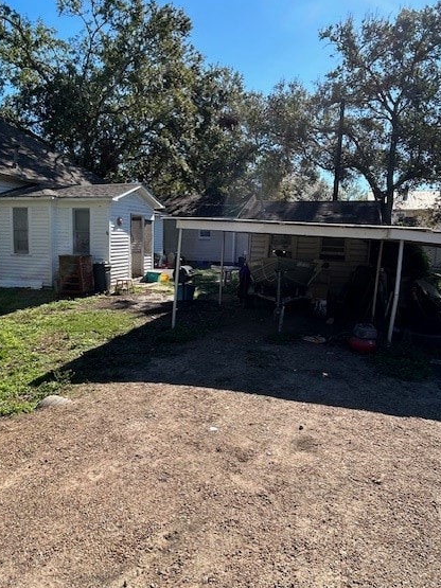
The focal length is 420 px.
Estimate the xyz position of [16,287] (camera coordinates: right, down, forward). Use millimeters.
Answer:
(-6439, -205, 12963)

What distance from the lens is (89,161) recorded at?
75.1 feet

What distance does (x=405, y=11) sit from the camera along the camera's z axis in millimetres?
17360

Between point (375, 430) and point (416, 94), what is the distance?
704 inches

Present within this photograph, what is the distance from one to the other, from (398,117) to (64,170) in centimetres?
1464

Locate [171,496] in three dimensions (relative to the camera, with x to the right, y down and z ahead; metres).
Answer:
(-0.37, 1.53, 3.18)

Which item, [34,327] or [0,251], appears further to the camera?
[0,251]

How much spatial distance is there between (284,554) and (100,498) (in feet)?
4.58

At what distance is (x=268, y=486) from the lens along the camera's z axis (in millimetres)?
3348

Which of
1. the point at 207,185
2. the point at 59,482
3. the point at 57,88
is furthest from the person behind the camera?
the point at 207,185

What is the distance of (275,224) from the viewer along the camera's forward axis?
24.0 ft

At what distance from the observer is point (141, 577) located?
2.42 metres

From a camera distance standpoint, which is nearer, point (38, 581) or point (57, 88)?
point (38, 581)

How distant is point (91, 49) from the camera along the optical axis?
70.5ft

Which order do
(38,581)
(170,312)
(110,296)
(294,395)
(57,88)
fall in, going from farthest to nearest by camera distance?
(57,88)
(110,296)
(170,312)
(294,395)
(38,581)

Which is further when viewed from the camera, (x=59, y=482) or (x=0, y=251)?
(x=0, y=251)

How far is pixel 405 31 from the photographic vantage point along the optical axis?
57.5 feet

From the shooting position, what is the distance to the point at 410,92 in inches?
704

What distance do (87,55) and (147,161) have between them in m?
6.47

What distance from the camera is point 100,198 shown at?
39.9 feet

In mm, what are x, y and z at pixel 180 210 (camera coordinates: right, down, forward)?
(-2295, -4825, 23830)

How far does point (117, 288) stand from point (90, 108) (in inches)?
498

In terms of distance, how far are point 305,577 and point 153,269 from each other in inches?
603
